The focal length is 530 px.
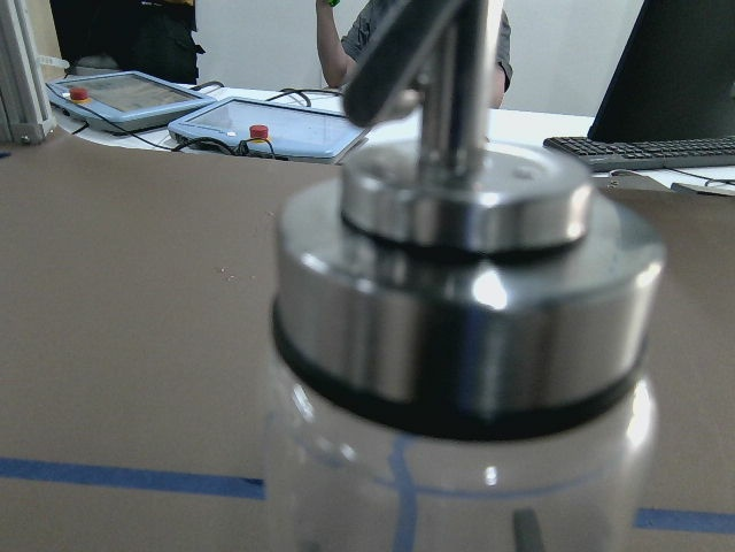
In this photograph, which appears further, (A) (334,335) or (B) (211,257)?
(B) (211,257)

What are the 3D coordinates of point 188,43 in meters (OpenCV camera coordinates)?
(-0.477, -0.612, 1.406)

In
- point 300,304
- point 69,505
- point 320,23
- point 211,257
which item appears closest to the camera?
point 69,505

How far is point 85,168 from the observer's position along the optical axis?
520mm

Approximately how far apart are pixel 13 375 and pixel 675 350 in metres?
0.398

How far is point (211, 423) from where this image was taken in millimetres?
268

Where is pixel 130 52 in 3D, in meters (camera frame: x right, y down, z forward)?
(-0.623, -0.579, 1.385)

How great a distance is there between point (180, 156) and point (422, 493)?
0.460 m

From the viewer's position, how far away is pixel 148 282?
1.206ft

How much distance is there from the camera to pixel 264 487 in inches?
9.46

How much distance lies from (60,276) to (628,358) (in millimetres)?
379

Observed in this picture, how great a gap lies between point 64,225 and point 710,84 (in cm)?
68.0

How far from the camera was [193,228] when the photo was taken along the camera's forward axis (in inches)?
17.19

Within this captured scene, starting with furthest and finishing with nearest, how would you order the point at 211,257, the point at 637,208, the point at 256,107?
the point at 256,107 > the point at 637,208 > the point at 211,257

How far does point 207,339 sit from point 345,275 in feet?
0.347

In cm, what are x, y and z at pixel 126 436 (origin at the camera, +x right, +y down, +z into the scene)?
(-11.7, 7.9, 25.8)

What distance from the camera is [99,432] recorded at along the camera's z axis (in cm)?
25.8

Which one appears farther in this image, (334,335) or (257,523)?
(334,335)

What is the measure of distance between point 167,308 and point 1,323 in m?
0.095

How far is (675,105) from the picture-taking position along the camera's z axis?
605 millimetres

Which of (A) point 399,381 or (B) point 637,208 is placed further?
(B) point 637,208

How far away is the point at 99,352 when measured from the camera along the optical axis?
305mm

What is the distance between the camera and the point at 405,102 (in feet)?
1.059
